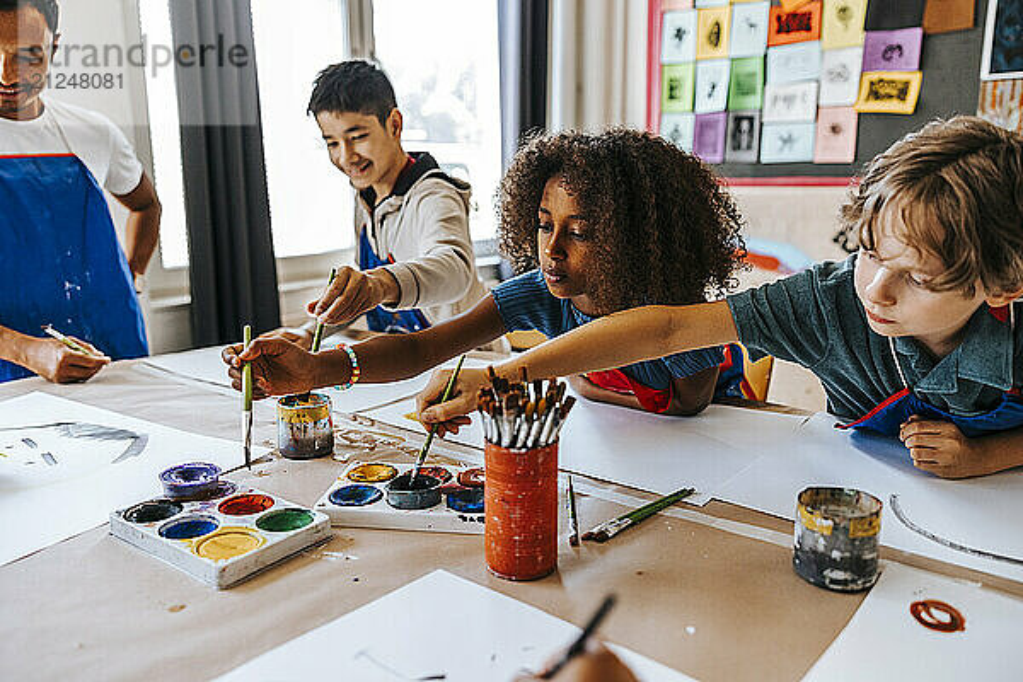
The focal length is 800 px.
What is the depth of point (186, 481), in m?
0.836
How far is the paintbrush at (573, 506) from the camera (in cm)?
76.6
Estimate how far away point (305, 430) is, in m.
0.955
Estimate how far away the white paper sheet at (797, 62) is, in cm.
232.9
